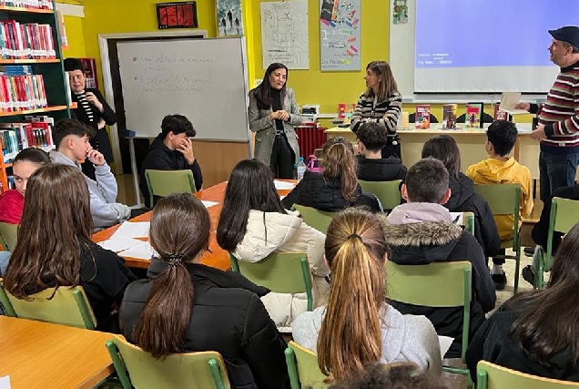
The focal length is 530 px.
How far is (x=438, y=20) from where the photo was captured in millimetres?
5848

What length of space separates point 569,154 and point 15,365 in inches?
139

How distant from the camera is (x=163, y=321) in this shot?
56.3 inches

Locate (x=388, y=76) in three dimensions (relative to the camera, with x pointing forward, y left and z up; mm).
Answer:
(4391, -817, 979)

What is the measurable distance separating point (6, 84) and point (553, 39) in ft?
13.1

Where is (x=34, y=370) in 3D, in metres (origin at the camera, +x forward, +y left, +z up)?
(1.57, 0.76, -0.52)

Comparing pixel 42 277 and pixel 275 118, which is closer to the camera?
pixel 42 277

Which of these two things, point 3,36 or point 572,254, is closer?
point 572,254

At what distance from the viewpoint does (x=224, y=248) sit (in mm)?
2320

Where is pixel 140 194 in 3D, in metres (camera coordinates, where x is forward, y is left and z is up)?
(6.48, 1.82, 0.00)

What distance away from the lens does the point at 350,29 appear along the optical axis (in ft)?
20.3

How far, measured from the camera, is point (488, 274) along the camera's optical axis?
2.11m

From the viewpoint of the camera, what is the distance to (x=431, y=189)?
2.31 meters

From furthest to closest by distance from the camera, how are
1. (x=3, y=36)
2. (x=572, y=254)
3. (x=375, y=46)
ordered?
(x=375, y=46), (x=3, y=36), (x=572, y=254)

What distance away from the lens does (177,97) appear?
20.7 ft

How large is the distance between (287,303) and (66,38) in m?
5.91

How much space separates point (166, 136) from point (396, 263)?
2582 mm

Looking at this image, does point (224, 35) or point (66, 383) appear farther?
point (224, 35)

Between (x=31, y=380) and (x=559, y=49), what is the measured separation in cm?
357

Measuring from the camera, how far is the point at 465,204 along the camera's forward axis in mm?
2838

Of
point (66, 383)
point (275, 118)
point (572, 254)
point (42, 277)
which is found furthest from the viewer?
point (275, 118)

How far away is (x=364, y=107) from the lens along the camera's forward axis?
4.62 meters

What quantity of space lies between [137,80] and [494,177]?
15.1 ft
